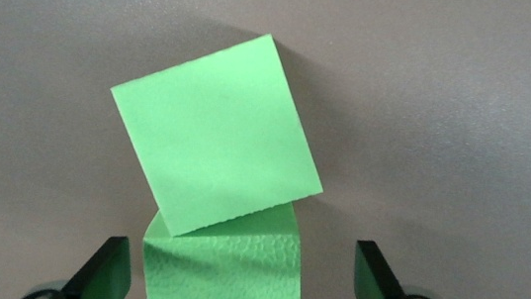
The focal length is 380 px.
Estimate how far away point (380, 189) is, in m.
0.20
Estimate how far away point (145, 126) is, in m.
0.14
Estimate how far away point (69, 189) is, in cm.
20.4
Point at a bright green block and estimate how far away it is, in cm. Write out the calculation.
Pixel: (229, 288)
Edge pixels: (144, 277), (301, 275)
Apparent span = sqrt((301 - 144)^2 + (277 - 275)^2) = 157 px
Real span ≈ 5.8 cm
Depth = focal length * real span / apparent span = 380 * 5.8 / 157 = 14.0 cm
